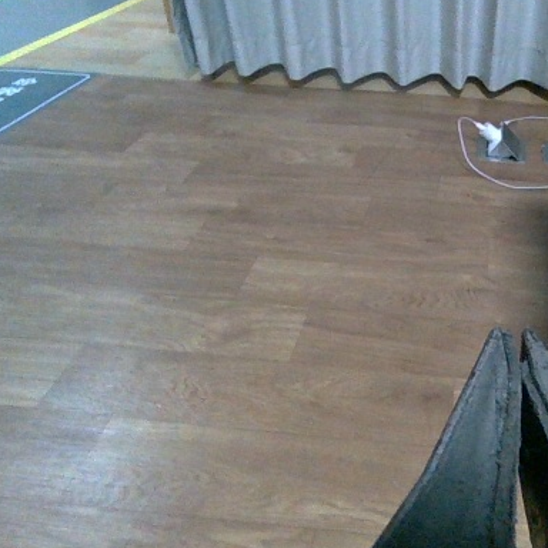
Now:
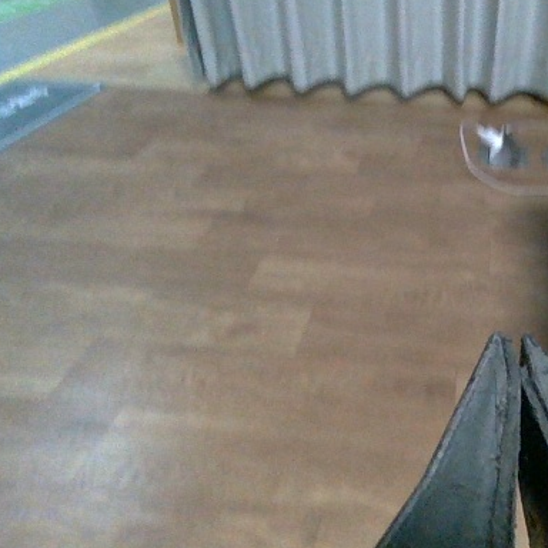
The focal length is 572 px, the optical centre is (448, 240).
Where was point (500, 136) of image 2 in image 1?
[499, 128]
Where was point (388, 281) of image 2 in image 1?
[385, 283]
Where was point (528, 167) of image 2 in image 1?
[528, 161]
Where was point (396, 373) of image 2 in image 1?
[392, 379]
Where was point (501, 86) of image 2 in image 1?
[500, 75]
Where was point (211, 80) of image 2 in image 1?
[204, 69]
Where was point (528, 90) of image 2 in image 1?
[528, 79]
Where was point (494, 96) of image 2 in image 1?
[493, 85]
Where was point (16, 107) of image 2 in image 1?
[3, 97]
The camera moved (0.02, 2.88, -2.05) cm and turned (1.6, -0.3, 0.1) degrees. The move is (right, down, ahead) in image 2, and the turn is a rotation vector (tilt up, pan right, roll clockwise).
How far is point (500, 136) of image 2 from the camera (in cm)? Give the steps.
In image 1: (499, 128)
Lens distortion: small
With the camera's turn undone = (499, 128) rotated by (-1.6, 0.3, -0.1) degrees = (502, 144)
Disparity in y = 144 - 136 = 8 px, too small to triangulate
Estimated depth ≈ 149.5 cm
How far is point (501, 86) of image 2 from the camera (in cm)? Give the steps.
In image 1: (500, 75)
Lens distortion: small
With the camera's turn undone = (500, 75) rotated by (-1.6, 0.3, -0.1) degrees = (502, 92)
Disparity in y = 92 - 86 = 6 px, too small to triangulate
Estimated depth ≈ 169.8 cm
